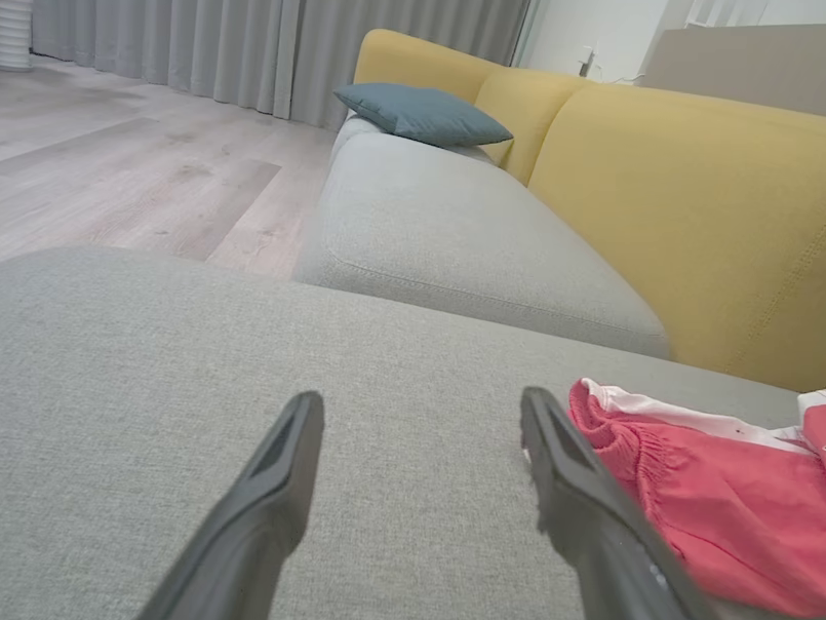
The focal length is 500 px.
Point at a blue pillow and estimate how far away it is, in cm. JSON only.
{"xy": [421, 115], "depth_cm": 160.3}
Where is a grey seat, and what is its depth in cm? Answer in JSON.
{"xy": [434, 235], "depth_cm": 73.1}
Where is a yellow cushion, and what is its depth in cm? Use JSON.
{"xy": [790, 225], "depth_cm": 63.9}
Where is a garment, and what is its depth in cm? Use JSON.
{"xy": [803, 522], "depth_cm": 27.0}
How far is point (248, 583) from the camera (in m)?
0.066
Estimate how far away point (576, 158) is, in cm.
131.1
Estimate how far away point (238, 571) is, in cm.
6.6
